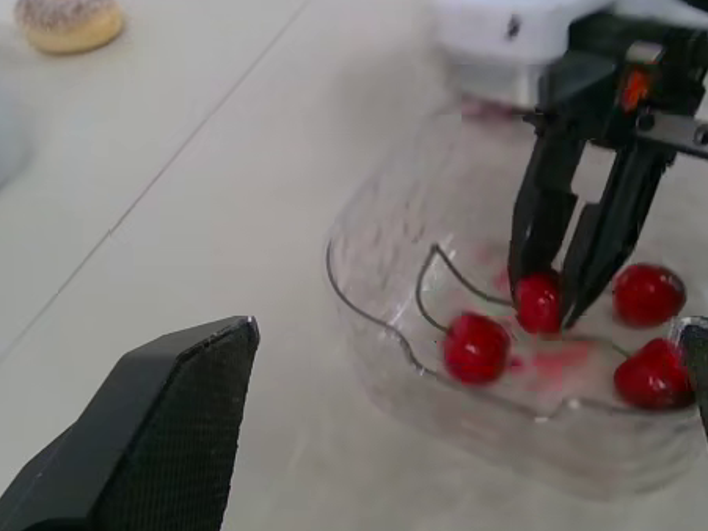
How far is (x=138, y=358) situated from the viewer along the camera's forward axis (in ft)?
0.25

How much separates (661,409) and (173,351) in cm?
20.7

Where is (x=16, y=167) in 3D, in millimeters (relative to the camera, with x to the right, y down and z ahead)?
(-221, -64, 428)

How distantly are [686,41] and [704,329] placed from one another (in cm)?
10.1

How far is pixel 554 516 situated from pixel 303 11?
46.8 centimetres

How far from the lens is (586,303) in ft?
0.77

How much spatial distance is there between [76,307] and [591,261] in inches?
9.85

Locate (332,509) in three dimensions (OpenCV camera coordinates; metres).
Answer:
(-0.008, 0.090, 0.224)

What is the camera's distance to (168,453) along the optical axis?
68mm

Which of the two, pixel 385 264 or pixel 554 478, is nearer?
pixel 554 478

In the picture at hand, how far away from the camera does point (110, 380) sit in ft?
0.24

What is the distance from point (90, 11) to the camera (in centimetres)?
53.1

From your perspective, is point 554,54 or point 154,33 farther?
point 154,33

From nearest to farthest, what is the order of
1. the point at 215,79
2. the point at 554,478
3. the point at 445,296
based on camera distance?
the point at 554,478, the point at 445,296, the point at 215,79

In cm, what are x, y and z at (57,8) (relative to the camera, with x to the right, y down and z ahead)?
(-23.8, -20.7, 52.7)

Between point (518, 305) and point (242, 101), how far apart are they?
0.28m

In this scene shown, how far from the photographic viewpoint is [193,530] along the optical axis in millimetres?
73

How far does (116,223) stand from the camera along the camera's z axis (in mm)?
370

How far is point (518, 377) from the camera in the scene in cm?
24.7

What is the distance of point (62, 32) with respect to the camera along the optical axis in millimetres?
524

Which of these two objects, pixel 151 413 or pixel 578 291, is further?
pixel 578 291

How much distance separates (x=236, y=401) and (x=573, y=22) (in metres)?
0.12

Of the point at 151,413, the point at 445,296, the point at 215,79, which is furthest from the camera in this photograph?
the point at 215,79
